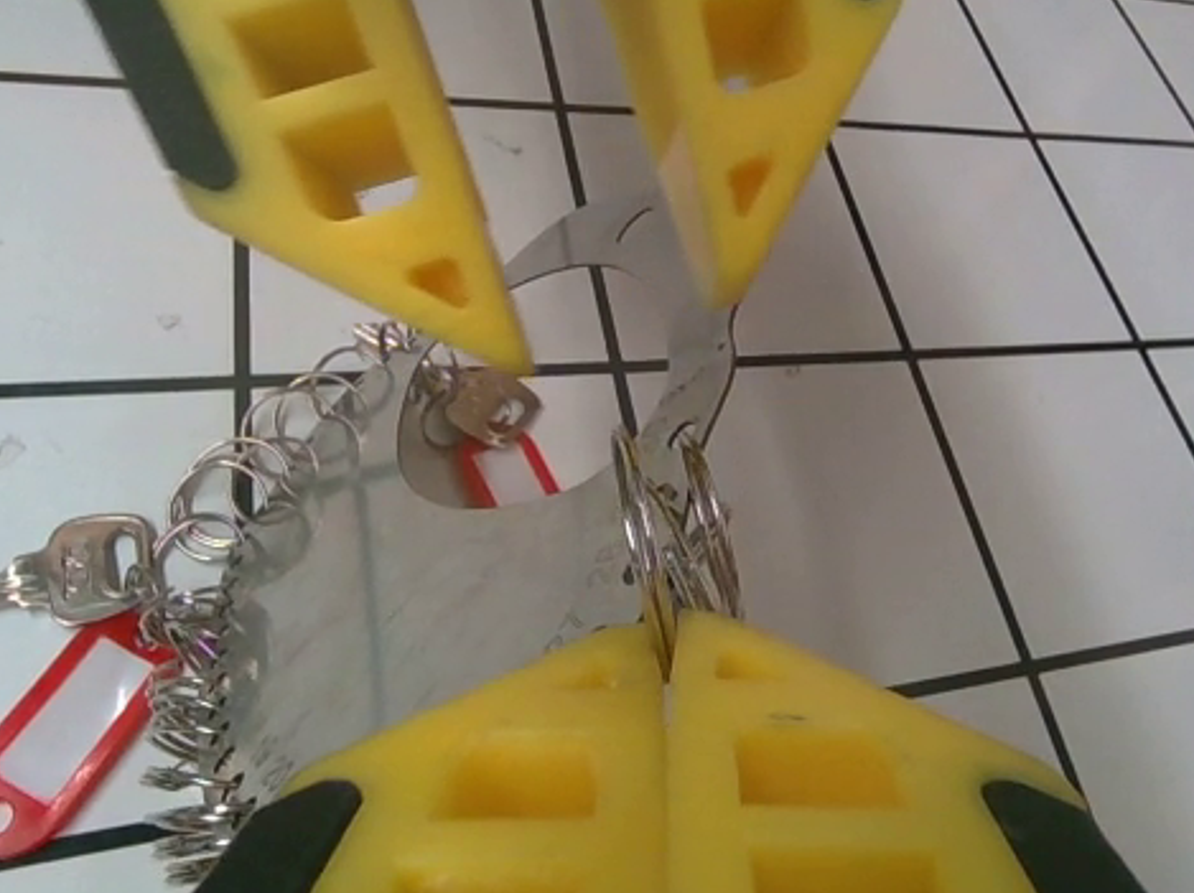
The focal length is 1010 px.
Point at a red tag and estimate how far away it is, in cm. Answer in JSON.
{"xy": [67, 733], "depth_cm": 20.0}
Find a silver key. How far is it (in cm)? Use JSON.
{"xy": [72, 576], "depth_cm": 21.3}
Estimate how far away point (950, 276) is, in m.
0.350
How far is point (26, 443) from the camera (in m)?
0.227
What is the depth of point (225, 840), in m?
0.197
